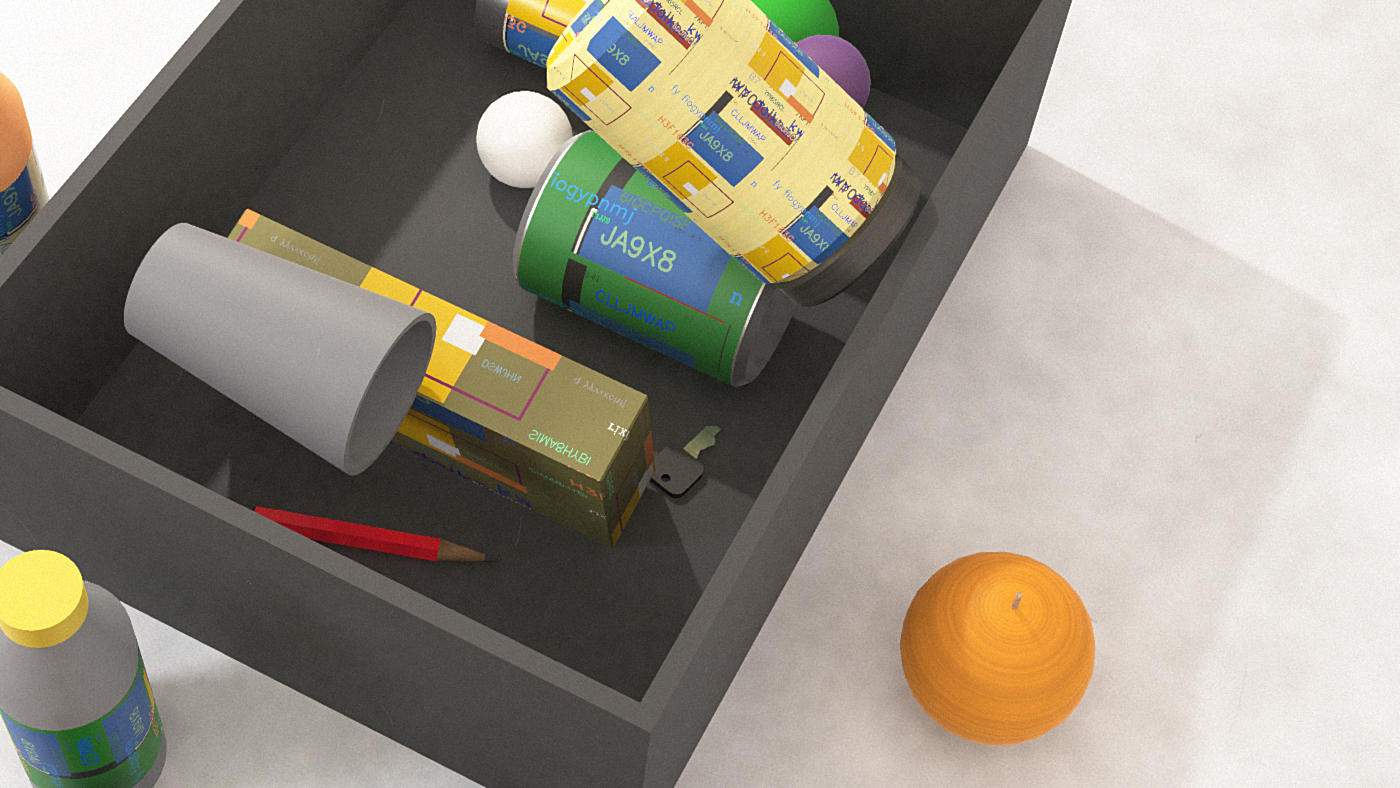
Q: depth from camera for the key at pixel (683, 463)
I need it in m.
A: 0.952
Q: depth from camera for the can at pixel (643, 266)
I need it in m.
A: 0.931
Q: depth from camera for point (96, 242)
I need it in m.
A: 0.894
